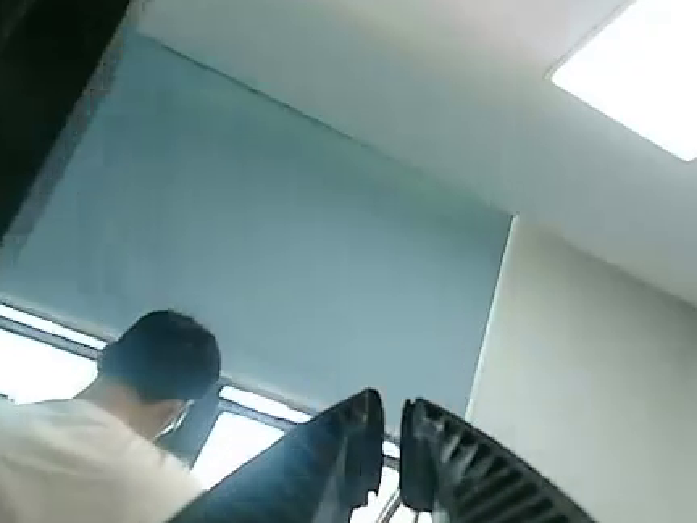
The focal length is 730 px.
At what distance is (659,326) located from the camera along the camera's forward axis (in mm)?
3466

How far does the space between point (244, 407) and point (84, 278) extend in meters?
0.738

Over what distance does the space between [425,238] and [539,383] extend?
83.9 centimetres

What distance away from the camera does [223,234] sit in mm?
2931

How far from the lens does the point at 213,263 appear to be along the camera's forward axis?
288.6cm

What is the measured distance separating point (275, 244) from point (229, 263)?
0.652 feet

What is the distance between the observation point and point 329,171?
10.363ft

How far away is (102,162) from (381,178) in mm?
1109

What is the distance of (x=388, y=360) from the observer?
9.718 ft

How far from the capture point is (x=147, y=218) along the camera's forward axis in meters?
2.867

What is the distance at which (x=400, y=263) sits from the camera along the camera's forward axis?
3098 millimetres

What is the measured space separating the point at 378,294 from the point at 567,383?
99.0 centimetres

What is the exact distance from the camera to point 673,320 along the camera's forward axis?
3.512m

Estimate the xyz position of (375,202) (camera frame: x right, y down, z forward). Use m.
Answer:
(0.116, -0.255, 3.166)

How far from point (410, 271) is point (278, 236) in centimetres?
57.3

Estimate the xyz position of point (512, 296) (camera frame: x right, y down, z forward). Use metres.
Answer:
(0.750, 0.158, 3.278)

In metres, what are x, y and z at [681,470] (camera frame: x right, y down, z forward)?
(1.579, 0.993, 3.280)

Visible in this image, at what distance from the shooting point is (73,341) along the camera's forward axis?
8.794 ft
